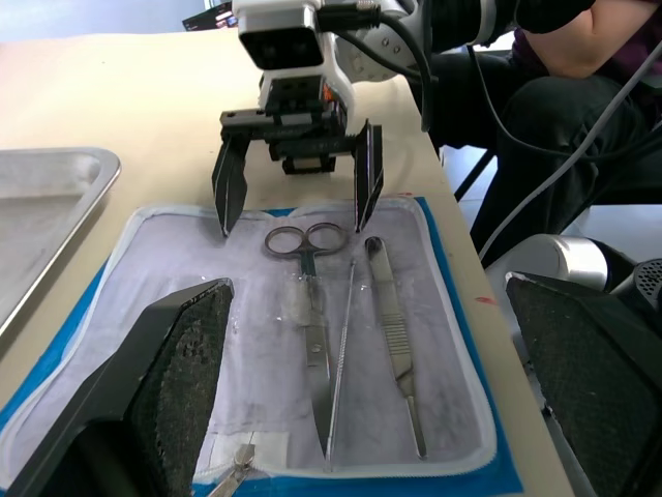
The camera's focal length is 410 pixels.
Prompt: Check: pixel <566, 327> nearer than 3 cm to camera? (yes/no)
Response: no

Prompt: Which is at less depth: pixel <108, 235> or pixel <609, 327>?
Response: pixel <609, 327>

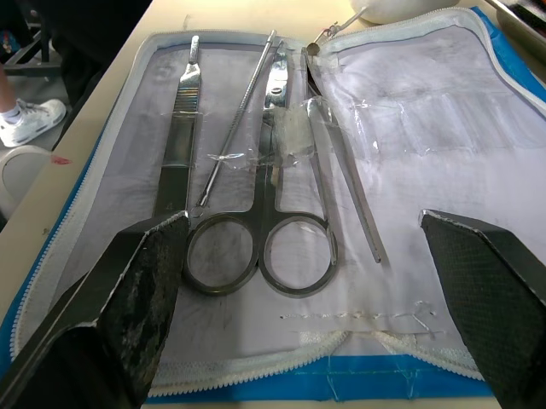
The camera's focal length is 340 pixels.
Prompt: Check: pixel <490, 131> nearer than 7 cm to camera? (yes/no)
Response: no

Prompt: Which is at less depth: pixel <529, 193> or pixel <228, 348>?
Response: pixel <228, 348>

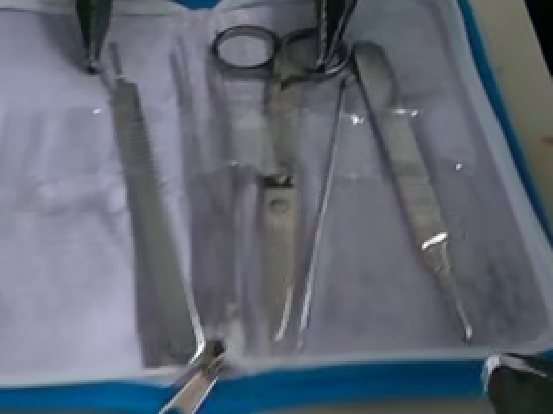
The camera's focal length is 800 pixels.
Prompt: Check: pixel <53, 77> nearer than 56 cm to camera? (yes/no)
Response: yes

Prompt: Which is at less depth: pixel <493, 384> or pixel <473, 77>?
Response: pixel <493, 384>

